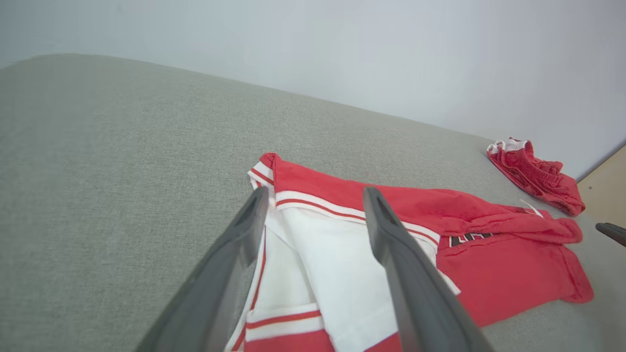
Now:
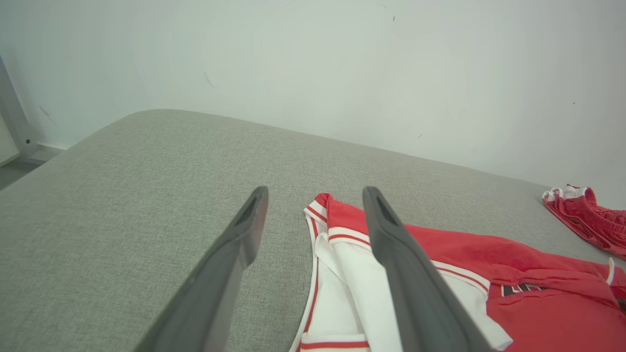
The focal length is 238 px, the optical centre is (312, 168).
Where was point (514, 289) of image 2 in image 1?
[461, 239]
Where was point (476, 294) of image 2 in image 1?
[427, 248]
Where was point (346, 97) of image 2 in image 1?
[299, 43]
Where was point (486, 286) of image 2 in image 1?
[436, 240]
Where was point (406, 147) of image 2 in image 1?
[362, 101]
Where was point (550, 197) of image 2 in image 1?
[494, 150]
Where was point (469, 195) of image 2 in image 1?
[422, 150]
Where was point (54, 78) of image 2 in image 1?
out of view
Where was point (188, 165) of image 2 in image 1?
[98, 123]
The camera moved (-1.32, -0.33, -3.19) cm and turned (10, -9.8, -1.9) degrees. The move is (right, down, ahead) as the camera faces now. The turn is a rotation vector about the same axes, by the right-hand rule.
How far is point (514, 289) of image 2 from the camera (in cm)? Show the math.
Match in image 1: (461, 239)
Lens distortion: too large to triangulate
Depth by eye ~ 23.6 cm
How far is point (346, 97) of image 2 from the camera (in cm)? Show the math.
Match in image 1: (299, 43)
Lens distortion: small
Corrected for the turn = (299, 43) rotated by (-10, 9.8, 1.9) degrees = (343, 92)
Parallax in y = 92 - 97 = -5 px, too small to triangulate
Depth by eye ~ 59.0 cm
